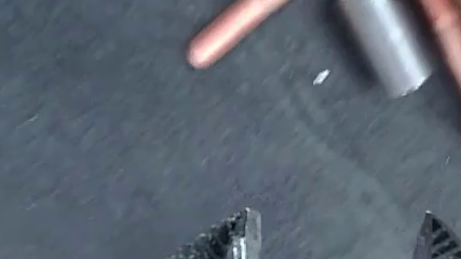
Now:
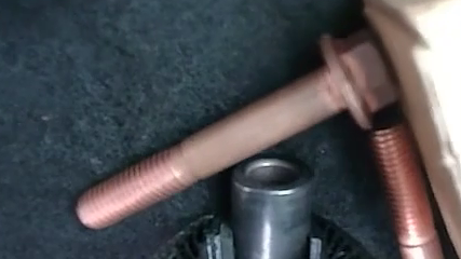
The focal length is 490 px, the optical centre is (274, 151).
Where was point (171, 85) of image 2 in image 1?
out of view
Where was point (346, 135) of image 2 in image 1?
out of view
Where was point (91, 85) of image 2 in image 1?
out of view
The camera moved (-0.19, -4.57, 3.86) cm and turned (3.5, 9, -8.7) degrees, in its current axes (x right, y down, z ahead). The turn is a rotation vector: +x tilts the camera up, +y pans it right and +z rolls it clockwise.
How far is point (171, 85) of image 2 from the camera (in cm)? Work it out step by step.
Match in image 1: out of view, so can't triangulate
Depth by eye ~ 11.7 cm
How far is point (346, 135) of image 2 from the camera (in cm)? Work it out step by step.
Match in image 1: out of view, so can't triangulate
Depth by eye ~ 12.5 cm
